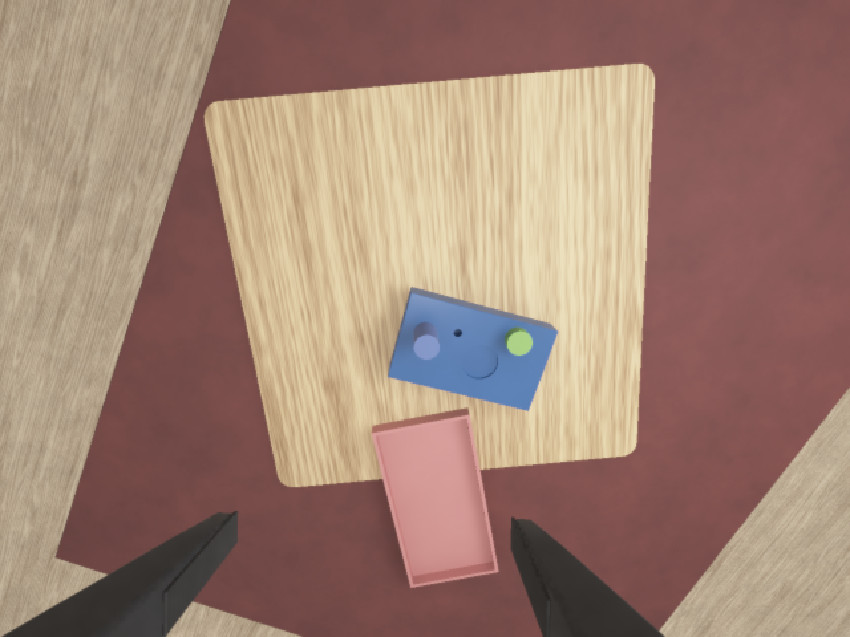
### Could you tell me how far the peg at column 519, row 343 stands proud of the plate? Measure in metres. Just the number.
0.013

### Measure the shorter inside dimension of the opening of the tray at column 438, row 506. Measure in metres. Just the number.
0.097

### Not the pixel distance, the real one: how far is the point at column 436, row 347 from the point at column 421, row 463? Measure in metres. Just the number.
0.171

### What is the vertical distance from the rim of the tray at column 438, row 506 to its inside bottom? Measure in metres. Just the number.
0.012

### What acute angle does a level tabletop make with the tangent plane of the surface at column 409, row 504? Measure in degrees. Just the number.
0

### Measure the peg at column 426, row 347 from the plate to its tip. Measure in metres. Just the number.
0.039

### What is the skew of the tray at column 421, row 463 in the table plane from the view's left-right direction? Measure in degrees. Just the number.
79

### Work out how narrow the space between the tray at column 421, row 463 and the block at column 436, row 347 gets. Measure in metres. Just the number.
0.024

